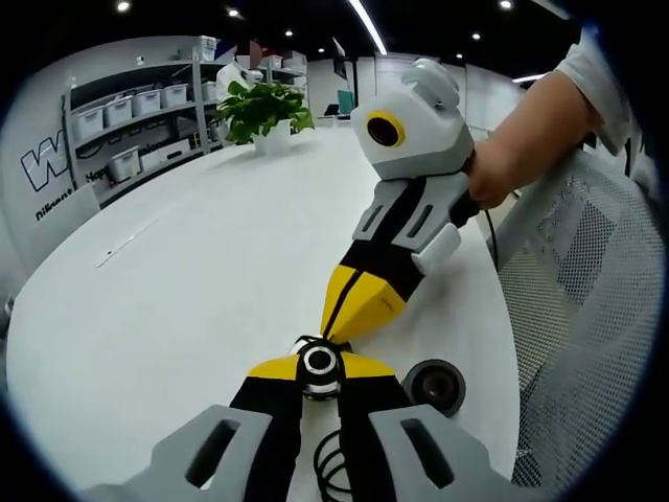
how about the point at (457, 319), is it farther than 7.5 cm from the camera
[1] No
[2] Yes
[2]

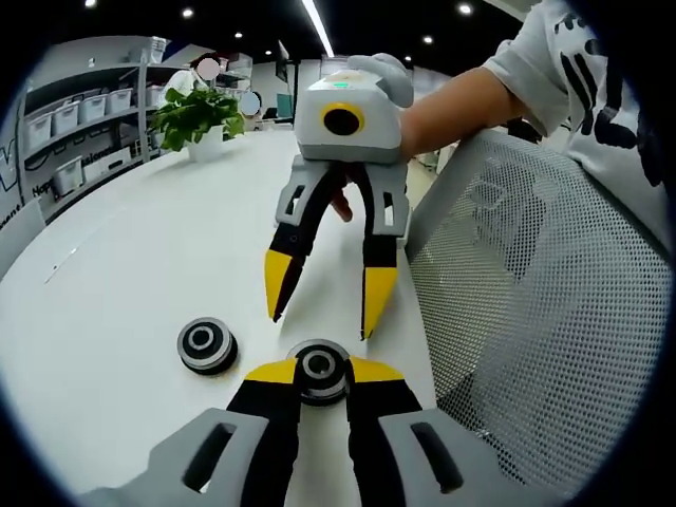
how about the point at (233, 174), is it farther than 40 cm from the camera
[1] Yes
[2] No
[1]

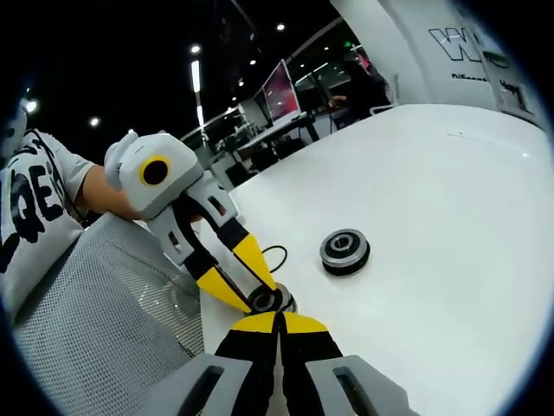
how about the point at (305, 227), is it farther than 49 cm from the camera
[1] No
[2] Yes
[1]

